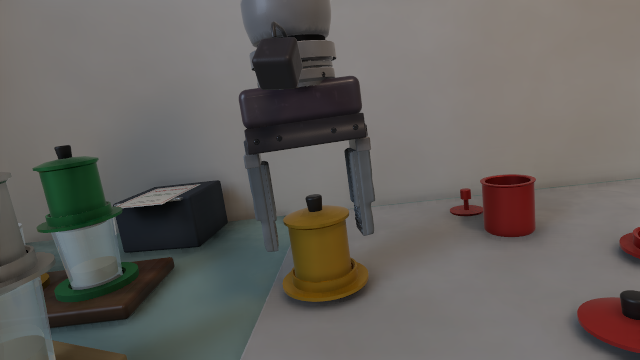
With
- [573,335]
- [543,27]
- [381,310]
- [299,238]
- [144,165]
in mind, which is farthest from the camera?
[144,165]

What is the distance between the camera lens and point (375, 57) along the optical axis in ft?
1.96

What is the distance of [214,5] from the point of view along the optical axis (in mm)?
602

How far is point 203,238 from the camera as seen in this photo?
55.8 centimetres

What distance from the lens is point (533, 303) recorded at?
0.930 ft

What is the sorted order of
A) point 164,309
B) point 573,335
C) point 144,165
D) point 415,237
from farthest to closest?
point 144,165 → point 415,237 → point 164,309 → point 573,335

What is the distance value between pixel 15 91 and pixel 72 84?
104 millimetres

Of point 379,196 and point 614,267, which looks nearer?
point 614,267

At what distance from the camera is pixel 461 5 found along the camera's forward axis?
1.879ft

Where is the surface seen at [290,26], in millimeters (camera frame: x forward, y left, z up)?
(284, 21, 112)

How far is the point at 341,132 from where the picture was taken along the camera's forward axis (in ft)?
1.01

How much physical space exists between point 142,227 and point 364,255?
0.33 meters

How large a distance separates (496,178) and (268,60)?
323 mm

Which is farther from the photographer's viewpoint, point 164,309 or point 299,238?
point 164,309

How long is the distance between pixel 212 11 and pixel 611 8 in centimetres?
58.5

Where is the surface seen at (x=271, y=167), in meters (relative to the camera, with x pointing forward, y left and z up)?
(0.646, 0.080, 0.021)

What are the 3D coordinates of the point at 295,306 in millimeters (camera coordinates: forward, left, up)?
(325, 20, -105)

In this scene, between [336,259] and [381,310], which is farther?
[336,259]

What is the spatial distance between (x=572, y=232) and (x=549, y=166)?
0.24 m

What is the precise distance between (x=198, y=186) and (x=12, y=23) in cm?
41.0

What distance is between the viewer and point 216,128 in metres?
0.64

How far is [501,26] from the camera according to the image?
574 mm

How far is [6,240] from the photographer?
22.8 centimetres
